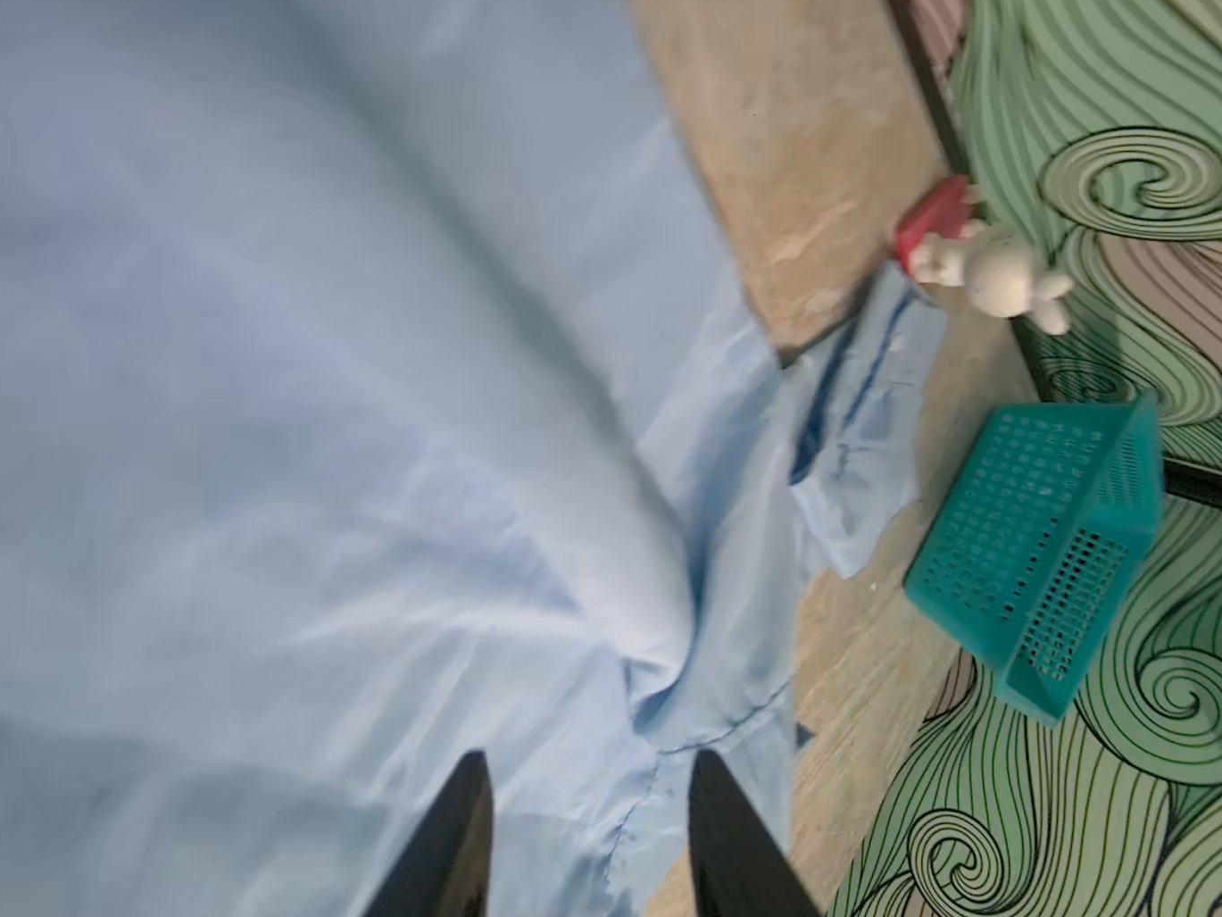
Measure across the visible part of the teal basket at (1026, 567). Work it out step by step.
Actual span ≈ 22.2 cm
Edge pixels: (979, 659), (1111, 403)
Span in the image = sqrt((1111 - 979)^2 + (659 - 403)^2) = 288 px
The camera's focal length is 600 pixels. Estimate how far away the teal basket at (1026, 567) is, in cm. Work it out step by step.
Depth = focal length * actual span / span in the image = 600 * 22.2 / 288 = 46.2 cm
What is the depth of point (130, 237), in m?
0.163
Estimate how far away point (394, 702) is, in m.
0.256
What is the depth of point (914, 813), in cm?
77.8
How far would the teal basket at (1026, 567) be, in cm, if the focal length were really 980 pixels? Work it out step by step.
Depth = focal length * actual span / span in the image = 980 * 22.2 / 288 = 75.5 cm
